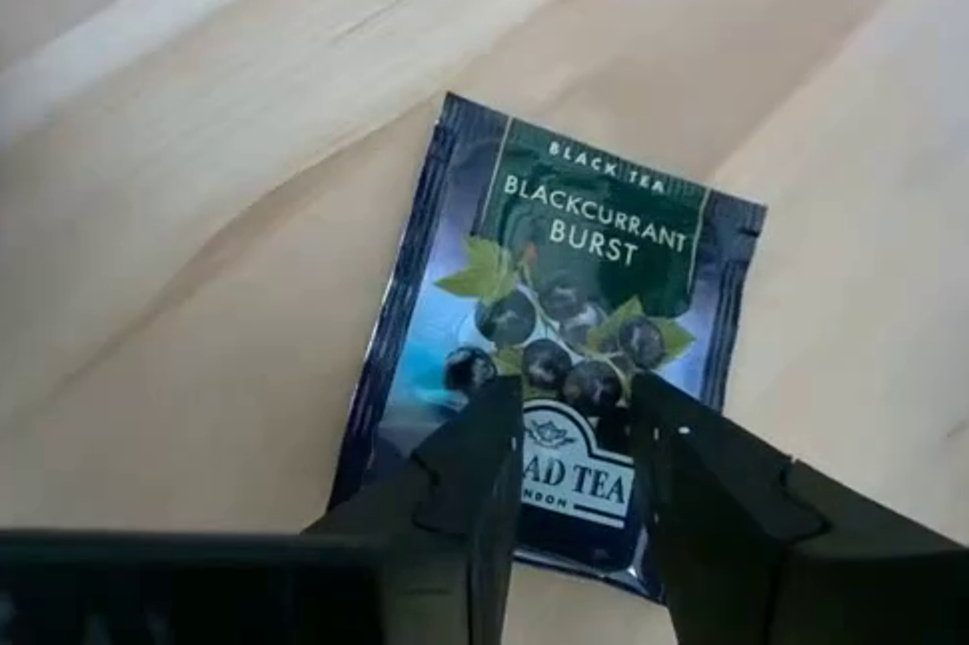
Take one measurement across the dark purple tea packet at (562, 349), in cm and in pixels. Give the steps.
Actual size ≈ 6.3 cm
Opposite edges: (386, 297), (723, 397)
Apparent size = √((723 - 386)² + (397 - 297)²) = 352 px
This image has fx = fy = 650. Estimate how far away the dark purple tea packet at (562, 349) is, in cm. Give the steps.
Depth = focal length × actual size / apparent size = 650 × 6.3 / 352 = 11.6 cm
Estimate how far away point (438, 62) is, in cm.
11.7
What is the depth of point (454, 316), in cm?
10.7
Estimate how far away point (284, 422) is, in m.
0.102
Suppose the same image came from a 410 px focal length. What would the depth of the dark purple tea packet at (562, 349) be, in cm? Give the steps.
Depth = focal length × actual size / apparent size = 410 × 6.3 / 352 = 7.3 cm
